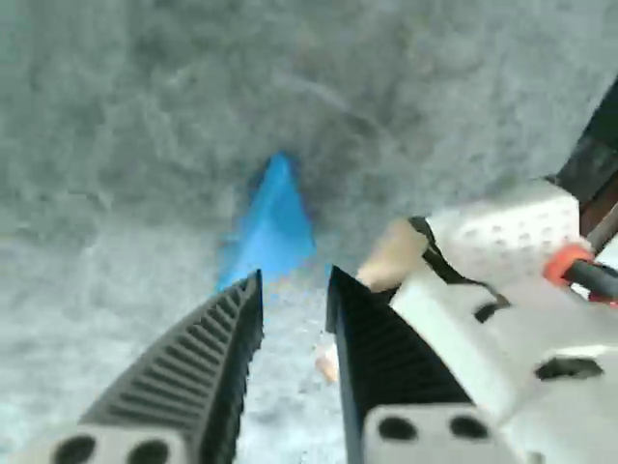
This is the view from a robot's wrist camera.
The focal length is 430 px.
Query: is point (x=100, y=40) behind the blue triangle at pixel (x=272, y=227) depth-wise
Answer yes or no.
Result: No.
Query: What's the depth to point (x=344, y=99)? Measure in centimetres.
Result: 11.8
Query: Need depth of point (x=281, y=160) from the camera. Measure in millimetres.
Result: 119
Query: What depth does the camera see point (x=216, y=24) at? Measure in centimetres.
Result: 9.6
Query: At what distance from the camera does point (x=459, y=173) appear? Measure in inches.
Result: 5.9
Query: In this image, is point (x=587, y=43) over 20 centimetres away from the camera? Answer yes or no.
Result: No.
